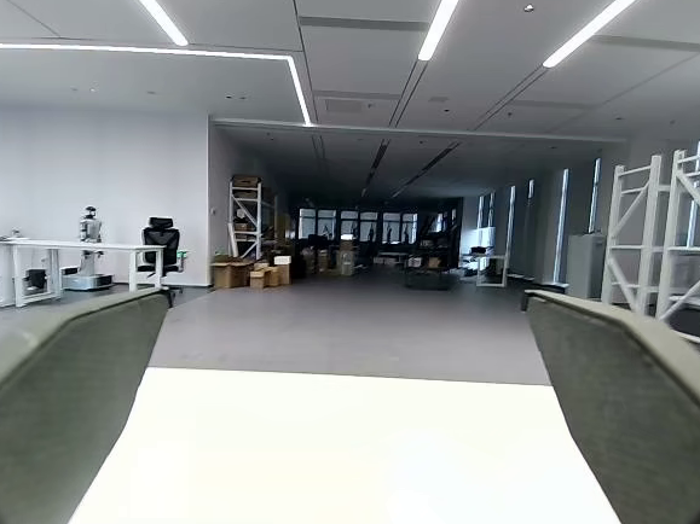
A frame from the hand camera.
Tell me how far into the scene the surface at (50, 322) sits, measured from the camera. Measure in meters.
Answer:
I'd estimate 0.060 m.
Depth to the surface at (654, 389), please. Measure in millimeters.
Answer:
Maybe 56 mm.
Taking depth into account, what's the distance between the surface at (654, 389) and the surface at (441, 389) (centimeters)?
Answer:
roughly 40.4 cm
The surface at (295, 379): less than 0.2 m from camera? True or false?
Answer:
False
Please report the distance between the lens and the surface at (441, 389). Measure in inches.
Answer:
Depth: 17.0 in.
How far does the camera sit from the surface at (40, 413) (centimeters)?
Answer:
The surface at (40, 413) sits about 5.5 cm away.
